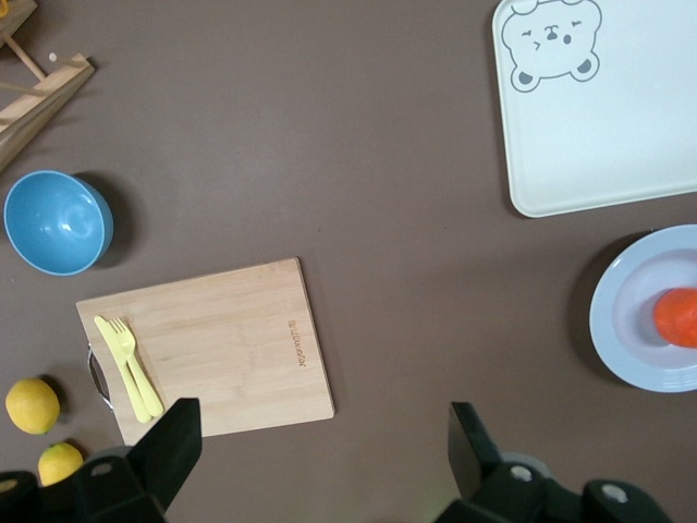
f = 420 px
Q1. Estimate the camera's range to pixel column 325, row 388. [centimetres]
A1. 60.1cm

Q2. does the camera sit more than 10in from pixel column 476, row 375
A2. Yep

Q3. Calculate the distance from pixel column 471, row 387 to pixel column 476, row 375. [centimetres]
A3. 2.0cm

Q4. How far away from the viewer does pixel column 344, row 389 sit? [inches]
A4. 24.1in

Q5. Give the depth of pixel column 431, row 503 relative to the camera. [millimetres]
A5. 642mm

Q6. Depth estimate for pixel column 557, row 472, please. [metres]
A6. 0.617m

